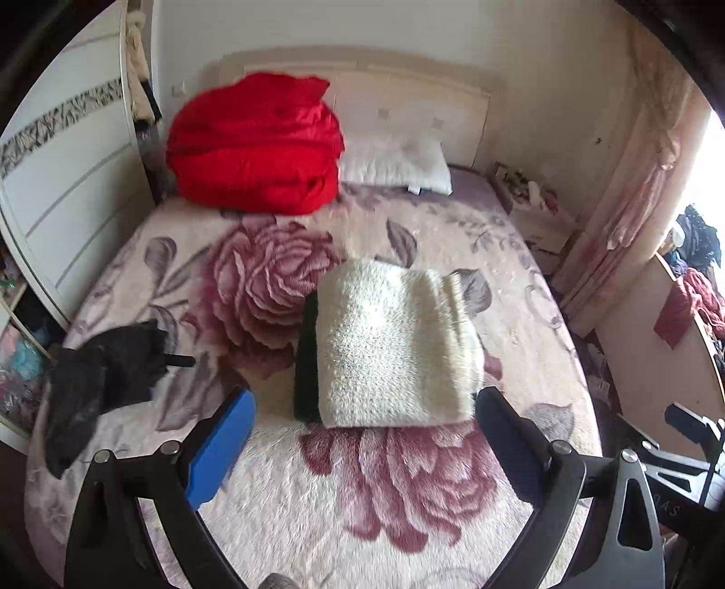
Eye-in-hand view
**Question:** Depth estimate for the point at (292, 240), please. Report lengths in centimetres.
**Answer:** 65.9 cm.

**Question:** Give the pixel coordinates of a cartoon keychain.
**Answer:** I'd need a view that shows the cartoon keychain, and this one doesn't.

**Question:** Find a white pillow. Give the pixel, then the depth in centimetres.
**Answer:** (398, 163), 93.6 cm

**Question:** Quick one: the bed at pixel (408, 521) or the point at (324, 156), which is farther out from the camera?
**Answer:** The point at (324, 156).

